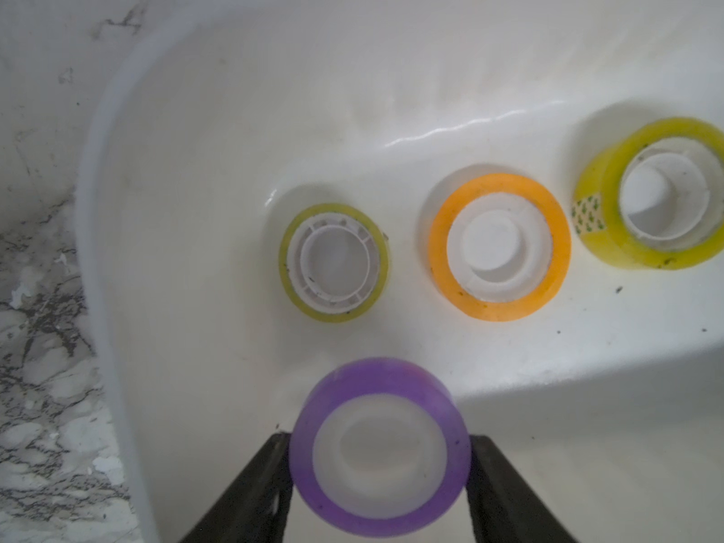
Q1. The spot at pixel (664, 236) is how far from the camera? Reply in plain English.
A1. The camera is 0.110 m from the spot at pixel (664, 236).

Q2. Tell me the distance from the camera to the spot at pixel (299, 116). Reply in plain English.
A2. It's 0.099 m away.

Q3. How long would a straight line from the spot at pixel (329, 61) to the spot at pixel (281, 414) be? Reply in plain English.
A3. Somewhere around 0.128 m.

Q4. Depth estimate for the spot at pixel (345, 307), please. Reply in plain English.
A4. Roughly 0.124 m from the viewpoint.

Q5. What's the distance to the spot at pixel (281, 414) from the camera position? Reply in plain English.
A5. The spot at pixel (281, 414) sits about 0.138 m away.

